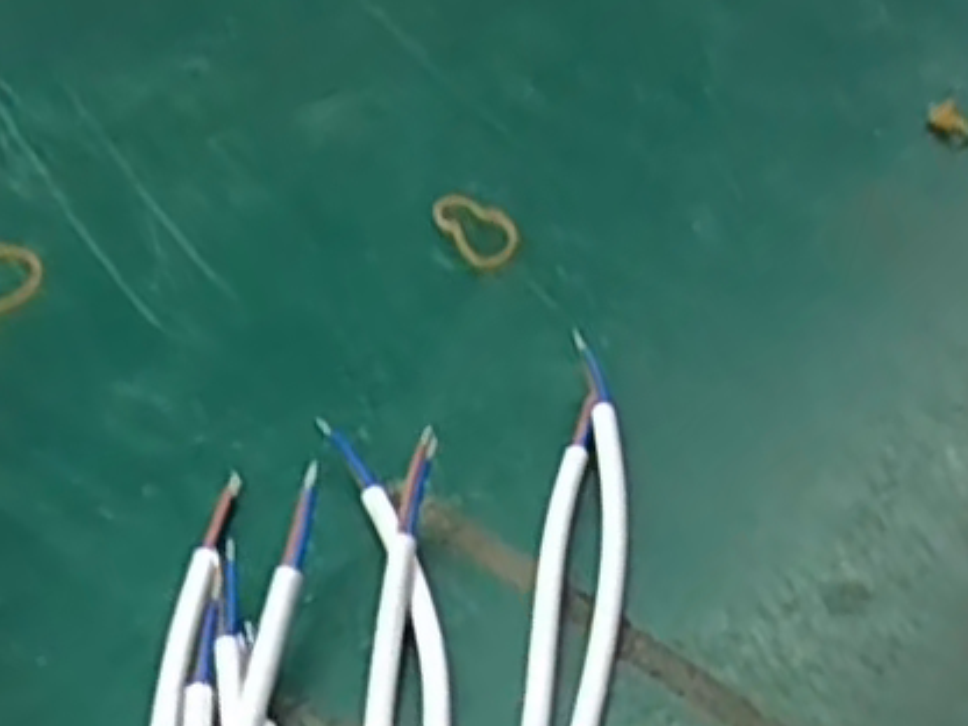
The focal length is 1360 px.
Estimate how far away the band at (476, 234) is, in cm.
42.6
